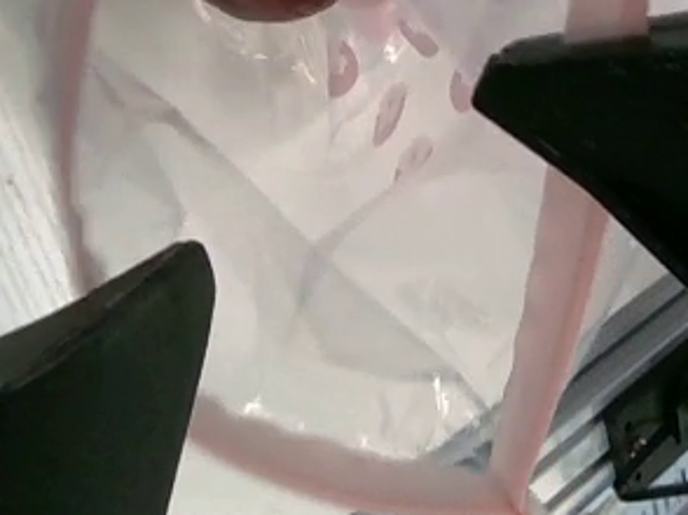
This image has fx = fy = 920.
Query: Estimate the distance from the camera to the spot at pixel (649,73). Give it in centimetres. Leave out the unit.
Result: 15.0
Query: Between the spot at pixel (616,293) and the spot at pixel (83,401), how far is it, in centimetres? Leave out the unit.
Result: 46.4
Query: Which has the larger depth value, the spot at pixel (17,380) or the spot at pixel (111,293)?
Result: spot at pixel (111,293)
